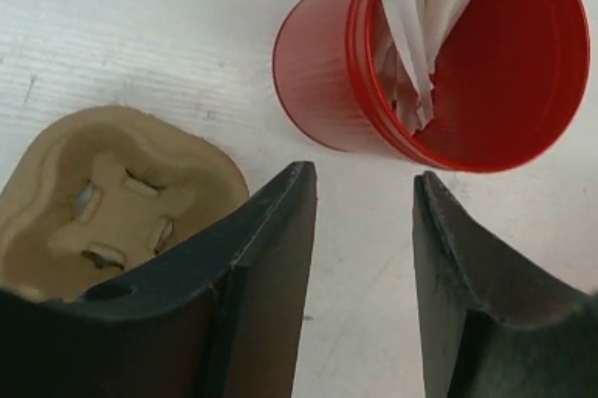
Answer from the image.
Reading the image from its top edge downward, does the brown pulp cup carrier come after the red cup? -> yes
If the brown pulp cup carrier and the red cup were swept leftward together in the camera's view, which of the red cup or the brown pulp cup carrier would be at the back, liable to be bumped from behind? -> the red cup
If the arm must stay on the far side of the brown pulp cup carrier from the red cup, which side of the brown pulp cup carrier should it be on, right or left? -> left
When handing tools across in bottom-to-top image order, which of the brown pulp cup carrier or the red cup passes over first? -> the brown pulp cup carrier
